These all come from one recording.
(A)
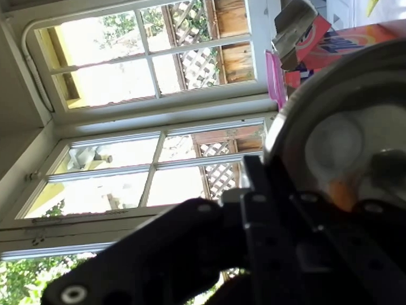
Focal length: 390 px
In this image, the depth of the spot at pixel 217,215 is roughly 12.0 cm.
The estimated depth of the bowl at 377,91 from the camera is 17.3 cm.
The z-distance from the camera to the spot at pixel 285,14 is 85.3 cm.
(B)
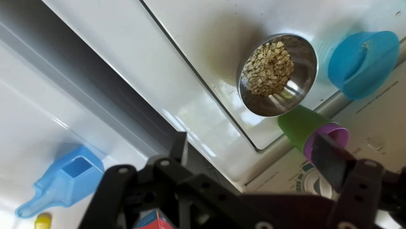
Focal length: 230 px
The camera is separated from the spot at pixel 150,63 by 32.4 cm.
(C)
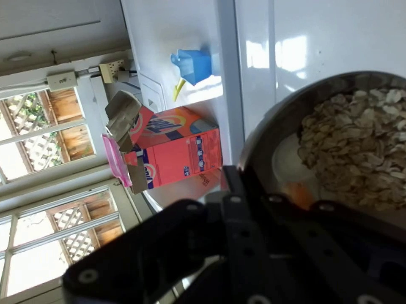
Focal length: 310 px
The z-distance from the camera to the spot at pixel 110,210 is 135.7 cm.
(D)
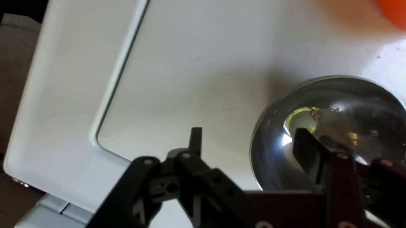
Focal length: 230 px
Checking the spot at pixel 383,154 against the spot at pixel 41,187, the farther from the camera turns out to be the spot at pixel 41,187.
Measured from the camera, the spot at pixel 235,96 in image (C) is 62.1 cm away.
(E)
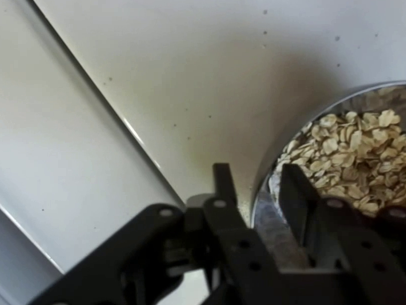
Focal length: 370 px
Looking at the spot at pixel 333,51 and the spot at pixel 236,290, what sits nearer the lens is the spot at pixel 236,290.
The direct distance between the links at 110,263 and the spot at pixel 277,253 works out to 11.8 cm.
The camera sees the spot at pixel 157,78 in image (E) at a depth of 20.0 cm.
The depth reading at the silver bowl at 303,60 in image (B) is 34.1 cm.
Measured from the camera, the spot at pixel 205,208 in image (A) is 12.0 cm away.
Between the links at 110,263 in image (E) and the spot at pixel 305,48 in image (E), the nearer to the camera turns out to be the links at 110,263 in image (E).
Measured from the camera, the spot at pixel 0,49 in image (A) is 142.0 cm away.
